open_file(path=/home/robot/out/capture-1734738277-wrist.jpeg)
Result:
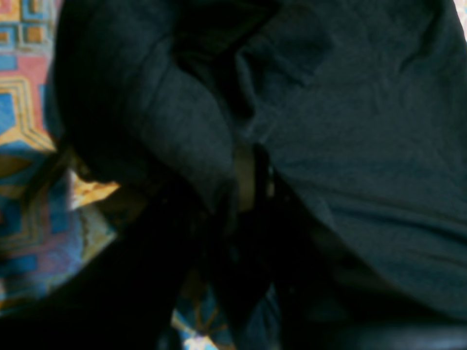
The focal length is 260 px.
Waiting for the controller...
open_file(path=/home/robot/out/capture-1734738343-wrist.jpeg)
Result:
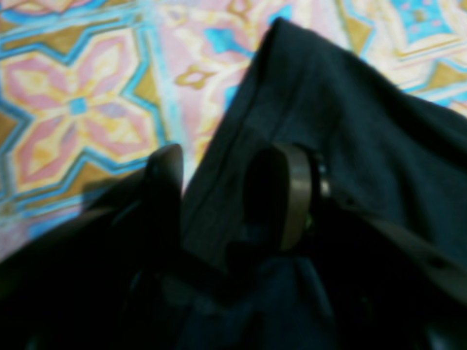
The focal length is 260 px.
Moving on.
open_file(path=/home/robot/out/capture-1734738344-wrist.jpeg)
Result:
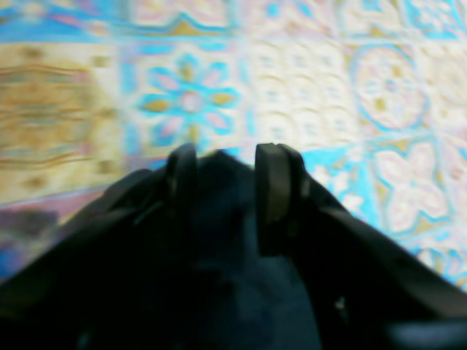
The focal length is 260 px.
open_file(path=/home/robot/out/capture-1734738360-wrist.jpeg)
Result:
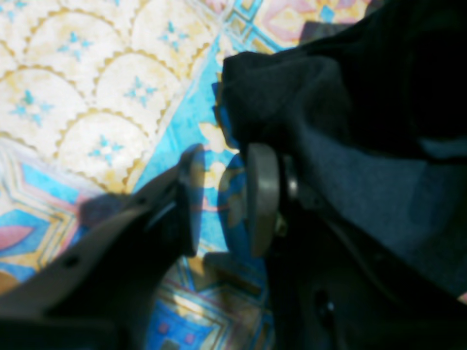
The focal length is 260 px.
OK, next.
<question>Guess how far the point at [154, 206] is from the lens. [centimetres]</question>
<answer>8.0 cm</answer>
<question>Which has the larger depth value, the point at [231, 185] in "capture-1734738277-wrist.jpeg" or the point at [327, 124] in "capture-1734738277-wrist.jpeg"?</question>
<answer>The point at [327, 124] in "capture-1734738277-wrist.jpeg"</answer>
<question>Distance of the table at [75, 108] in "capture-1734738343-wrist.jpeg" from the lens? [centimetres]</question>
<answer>12.4 cm</answer>
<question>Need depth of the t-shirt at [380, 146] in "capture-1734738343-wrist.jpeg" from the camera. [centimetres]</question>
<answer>12.4 cm</answer>
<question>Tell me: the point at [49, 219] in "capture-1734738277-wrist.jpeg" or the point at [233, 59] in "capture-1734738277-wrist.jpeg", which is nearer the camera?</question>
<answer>The point at [49, 219] in "capture-1734738277-wrist.jpeg"</answer>
